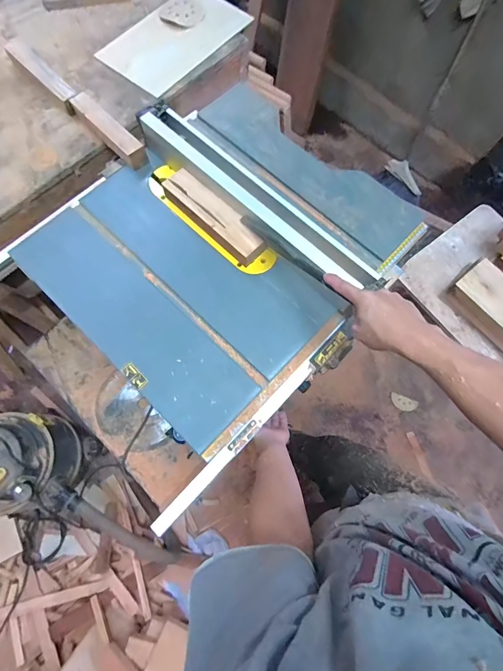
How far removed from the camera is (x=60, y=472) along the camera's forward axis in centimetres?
110.4

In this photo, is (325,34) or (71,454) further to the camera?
(325,34)

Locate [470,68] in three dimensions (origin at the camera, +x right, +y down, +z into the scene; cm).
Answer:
(96.1, -116.9, 149.2)

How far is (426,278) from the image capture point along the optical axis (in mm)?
1247

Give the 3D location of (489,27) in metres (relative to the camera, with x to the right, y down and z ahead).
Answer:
(0.945, -1.220, 1.347)

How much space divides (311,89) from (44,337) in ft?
6.695

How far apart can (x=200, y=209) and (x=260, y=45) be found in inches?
84.76

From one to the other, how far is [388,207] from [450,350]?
0.474 m

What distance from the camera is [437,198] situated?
1.943 m

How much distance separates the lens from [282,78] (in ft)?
6.731

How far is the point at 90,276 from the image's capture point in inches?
26.26

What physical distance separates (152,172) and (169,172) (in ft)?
0.129

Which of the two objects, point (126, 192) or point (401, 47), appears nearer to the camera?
point (126, 192)

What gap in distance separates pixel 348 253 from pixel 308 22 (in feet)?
6.218

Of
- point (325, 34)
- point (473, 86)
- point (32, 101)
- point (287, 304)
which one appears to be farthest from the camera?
point (325, 34)

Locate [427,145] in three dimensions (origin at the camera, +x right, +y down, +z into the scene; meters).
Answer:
(0.934, -1.008, 1.805)

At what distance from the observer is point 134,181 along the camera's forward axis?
753mm

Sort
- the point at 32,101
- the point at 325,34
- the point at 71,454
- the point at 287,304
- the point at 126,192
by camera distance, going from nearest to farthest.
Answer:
the point at 287,304, the point at 126,192, the point at 32,101, the point at 71,454, the point at 325,34

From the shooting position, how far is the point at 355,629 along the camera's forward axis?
231 millimetres

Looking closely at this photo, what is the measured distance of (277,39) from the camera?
205.6cm

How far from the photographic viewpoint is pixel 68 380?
3.086 ft

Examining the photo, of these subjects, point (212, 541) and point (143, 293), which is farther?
point (212, 541)

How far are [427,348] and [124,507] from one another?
1366 mm
